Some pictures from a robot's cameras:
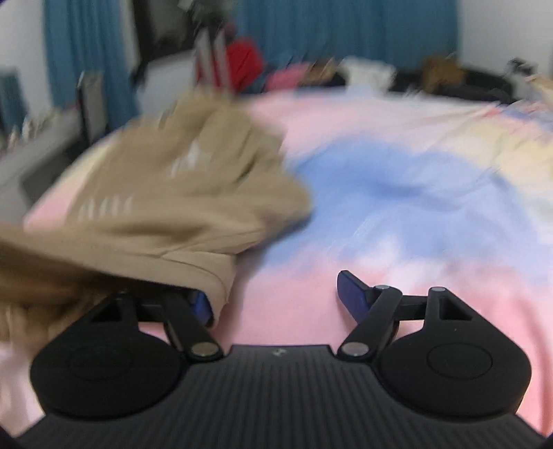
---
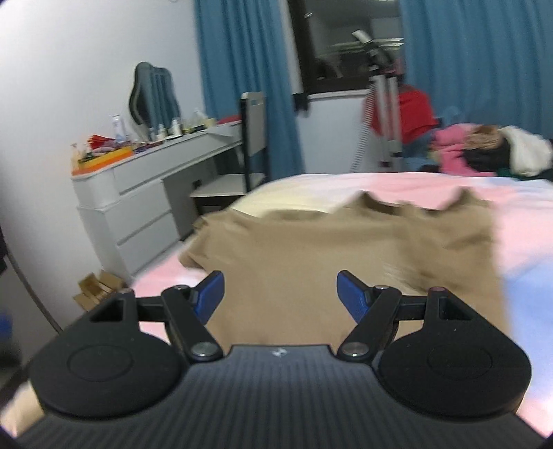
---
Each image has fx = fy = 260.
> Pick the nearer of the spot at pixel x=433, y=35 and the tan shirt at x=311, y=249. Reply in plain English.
Of the two, the spot at pixel x=433, y=35 and the tan shirt at x=311, y=249, the one nearest the camera is the tan shirt at x=311, y=249.
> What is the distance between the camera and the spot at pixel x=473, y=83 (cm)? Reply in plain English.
The z-distance from the camera to the spot at pixel x=473, y=83 is 106.2cm.
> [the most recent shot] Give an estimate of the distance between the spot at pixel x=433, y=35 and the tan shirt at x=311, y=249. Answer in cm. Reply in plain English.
Between the spot at pixel x=433, y=35 and the tan shirt at x=311, y=249, the distance is 153.4cm.
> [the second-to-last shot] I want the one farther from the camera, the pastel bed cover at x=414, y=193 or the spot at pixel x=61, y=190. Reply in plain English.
Checking the pastel bed cover at x=414, y=193 against the spot at pixel x=61, y=190, the farther from the camera turns out to be the spot at pixel x=61, y=190.
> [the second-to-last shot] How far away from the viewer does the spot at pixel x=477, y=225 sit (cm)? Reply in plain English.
The spot at pixel x=477, y=225 has a depth from the camera of 21.0cm.
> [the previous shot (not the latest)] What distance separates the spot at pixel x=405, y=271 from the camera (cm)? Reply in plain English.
The picture puts the spot at pixel x=405, y=271 at a depth of 18.5cm.
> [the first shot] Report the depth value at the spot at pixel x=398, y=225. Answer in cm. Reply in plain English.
Measured from the camera, the spot at pixel x=398, y=225 is 23.0cm away.
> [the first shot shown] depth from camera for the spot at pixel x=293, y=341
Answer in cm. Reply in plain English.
The picture puts the spot at pixel x=293, y=341 at a depth of 14.6cm.
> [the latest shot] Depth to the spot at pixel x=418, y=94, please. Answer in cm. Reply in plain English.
Along the camera's viewing axis, the spot at pixel x=418, y=94 is 103.6cm out.
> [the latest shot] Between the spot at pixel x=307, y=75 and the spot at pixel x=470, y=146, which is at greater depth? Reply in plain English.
As for the spot at pixel x=307, y=75 and the spot at pixel x=470, y=146, the farther away is the spot at pixel x=307, y=75.
